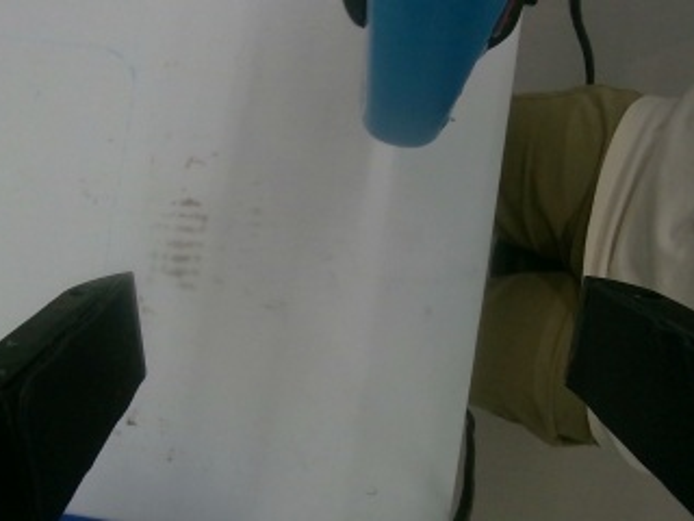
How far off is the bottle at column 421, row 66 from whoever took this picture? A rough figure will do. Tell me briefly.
The camera is separated from the bottle at column 421, row 66 by 14 centimetres.
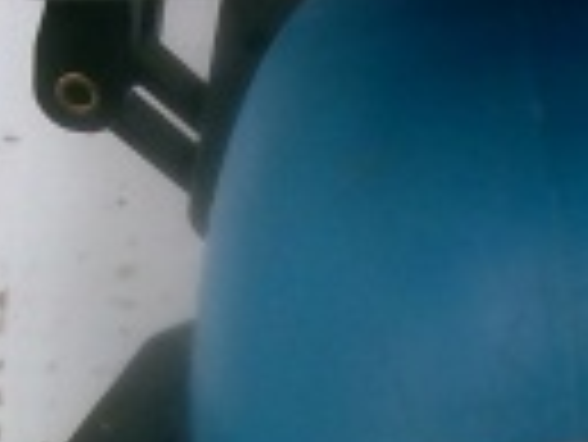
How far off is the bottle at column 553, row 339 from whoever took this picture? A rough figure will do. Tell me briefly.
The camera is separated from the bottle at column 553, row 339 by 6 centimetres.
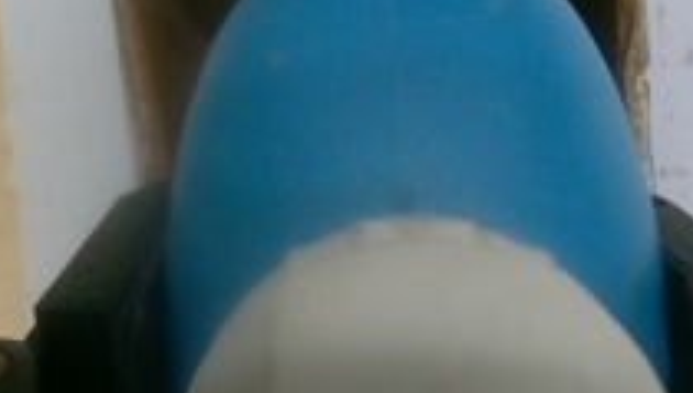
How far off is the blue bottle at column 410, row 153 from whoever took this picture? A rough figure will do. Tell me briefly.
The camera is separated from the blue bottle at column 410, row 153 by 7 centimetres.
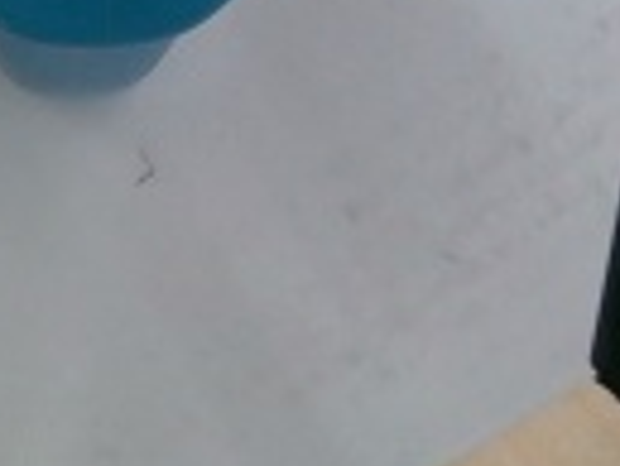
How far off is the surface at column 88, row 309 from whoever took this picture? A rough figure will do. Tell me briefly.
The camera is separated from the surface at column 88, row 309 by 27 centimetres.
